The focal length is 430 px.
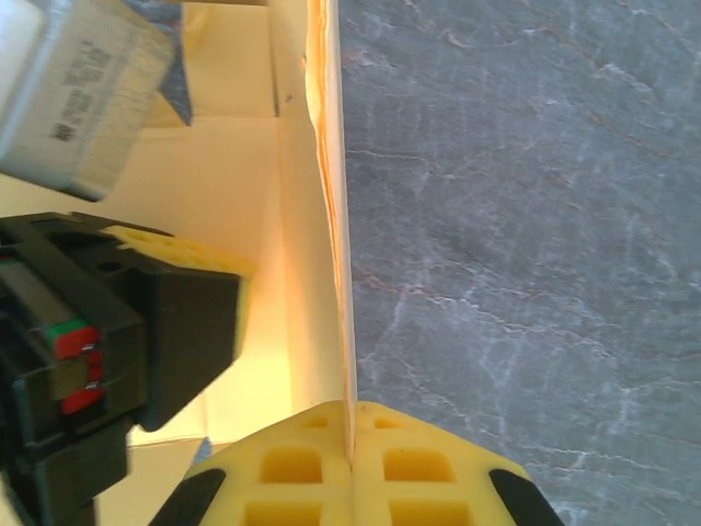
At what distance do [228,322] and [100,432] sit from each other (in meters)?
0.057

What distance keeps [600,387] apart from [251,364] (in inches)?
7.56

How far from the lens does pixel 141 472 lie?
0.176 meters

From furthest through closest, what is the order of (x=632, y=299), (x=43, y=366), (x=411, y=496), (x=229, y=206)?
1. (x=632, y=299)
2. (x=229, y=206)
3. (x=43, y=366)
4. (x=411, y=496)

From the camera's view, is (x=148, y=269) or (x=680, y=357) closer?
(x=148, y=269)

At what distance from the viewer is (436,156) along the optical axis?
21.5 centimetres

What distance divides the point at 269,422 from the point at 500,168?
0.170 m

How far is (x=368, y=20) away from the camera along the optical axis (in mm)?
206

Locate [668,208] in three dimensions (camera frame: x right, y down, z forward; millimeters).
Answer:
(183, -29, 247)

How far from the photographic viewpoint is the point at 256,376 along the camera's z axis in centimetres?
19.5

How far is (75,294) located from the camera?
10.0 cm

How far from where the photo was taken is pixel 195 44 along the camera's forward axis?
18.8cm

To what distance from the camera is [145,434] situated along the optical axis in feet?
0.605

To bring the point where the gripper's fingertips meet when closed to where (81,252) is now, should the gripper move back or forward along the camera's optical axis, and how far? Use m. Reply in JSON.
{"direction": "forward", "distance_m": 0.033}

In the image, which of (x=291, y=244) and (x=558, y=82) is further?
(x=558, y=82)

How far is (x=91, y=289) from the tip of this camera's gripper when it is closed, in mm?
71

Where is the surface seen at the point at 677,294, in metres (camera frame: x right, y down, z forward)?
(0.190, 0.020, 0.249)

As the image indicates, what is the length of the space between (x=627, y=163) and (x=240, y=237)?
0.216m

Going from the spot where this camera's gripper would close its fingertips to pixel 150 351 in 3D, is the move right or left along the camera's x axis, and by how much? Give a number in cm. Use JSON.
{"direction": "left", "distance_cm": 6.2}

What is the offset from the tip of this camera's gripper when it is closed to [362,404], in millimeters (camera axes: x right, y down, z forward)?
(1, -6, -8)

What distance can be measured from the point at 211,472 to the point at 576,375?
22.7 centimetres

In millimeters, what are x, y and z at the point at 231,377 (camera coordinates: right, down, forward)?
(-56, 53, 193)

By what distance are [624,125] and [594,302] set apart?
102 mm

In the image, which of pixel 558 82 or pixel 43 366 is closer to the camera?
pixel 43 366

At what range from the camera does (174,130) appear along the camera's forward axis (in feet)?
0.620

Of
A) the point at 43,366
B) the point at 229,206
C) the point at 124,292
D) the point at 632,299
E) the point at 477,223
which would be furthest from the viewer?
the point at 632,299

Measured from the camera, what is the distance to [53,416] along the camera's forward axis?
3.60 inches
